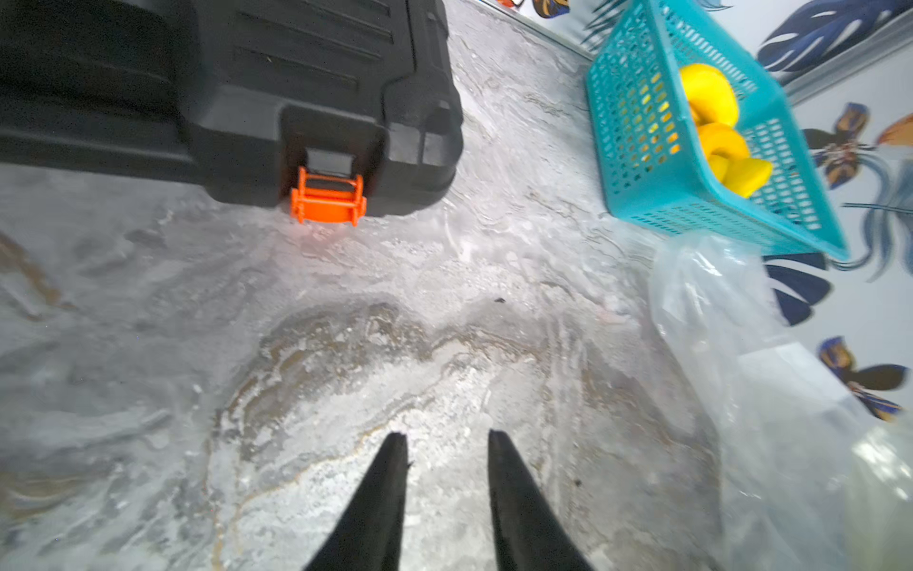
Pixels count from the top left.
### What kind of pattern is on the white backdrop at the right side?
It has a floral or leafy print in dark blue and brown tones.

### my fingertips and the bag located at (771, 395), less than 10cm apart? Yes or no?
no

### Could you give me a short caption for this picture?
A black plastic case with an orange latch sits near a turquoise basket holding yellow items, seen from just above a gripper.

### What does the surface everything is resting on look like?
It is a grey, marble-like surface with whitish swirls and brownish veins.

